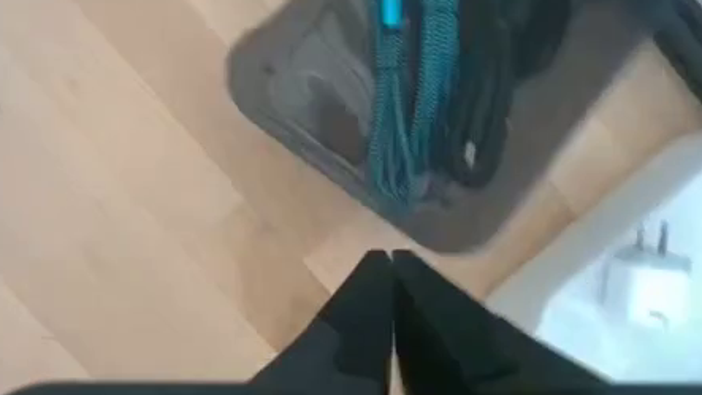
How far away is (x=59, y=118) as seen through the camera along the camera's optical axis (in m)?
0.280

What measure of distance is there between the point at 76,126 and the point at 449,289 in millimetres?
268

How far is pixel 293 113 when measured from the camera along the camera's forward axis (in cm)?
29.1

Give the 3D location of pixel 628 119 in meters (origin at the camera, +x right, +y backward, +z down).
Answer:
(0.163, -0.308, -0.046)

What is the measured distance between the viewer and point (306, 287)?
30.5cm

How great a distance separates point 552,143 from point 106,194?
25.8 centimetres

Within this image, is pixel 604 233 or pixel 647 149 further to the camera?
pixel 647 149

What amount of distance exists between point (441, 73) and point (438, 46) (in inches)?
0.54

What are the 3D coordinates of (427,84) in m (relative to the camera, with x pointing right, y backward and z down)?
(0.039, -0.267, -0.058)

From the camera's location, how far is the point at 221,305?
0.302m

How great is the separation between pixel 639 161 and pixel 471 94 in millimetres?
119

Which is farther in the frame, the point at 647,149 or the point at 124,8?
the point at 647,149

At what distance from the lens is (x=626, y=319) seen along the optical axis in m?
0.288

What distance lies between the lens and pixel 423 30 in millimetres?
263

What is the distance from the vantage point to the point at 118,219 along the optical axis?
0.290m

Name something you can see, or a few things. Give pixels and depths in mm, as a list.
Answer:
- small white plug block (650, 283): 279 mm
- grey bin (460, 78): 272 mm

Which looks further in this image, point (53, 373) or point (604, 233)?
point (53, 373)

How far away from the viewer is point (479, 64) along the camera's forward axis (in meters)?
0.274
